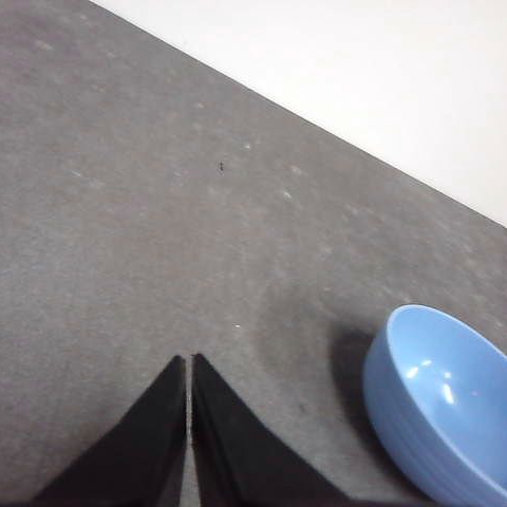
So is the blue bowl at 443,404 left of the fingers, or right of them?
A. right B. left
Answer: A
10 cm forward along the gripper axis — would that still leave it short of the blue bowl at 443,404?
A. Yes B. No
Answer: A
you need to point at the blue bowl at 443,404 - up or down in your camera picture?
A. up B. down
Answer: B
